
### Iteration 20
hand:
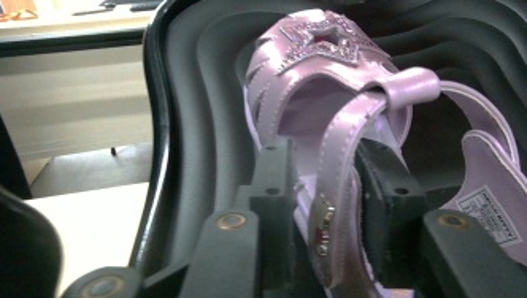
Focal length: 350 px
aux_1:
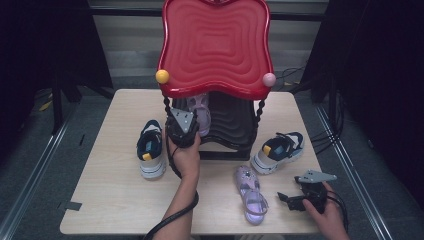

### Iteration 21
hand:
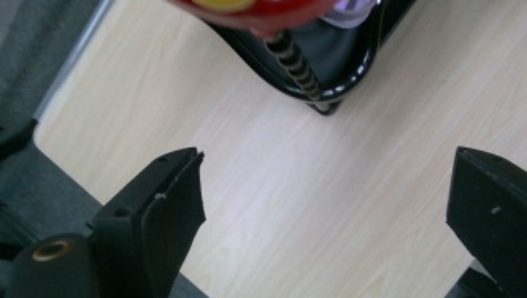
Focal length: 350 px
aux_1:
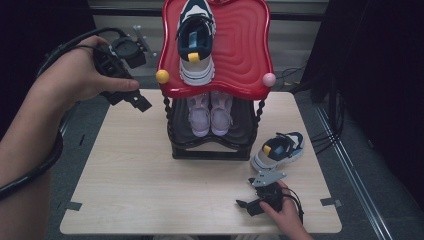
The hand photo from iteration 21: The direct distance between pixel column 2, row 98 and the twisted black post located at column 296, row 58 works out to 1354 mm.
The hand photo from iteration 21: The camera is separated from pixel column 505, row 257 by 72 mm.
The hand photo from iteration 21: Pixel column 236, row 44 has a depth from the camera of 320 mm.
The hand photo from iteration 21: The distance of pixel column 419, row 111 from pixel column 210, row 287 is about 361 mm.
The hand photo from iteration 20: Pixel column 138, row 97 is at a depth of 1300 mm.
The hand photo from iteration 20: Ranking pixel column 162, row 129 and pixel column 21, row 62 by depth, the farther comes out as pixel column 21, row 62.
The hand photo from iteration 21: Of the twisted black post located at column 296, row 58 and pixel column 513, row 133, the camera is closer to the twisted black post located at column 296, row 58.
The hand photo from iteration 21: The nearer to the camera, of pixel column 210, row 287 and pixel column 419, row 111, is pixel column 419, row 111.
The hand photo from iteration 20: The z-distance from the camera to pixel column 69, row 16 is 1370 mm.
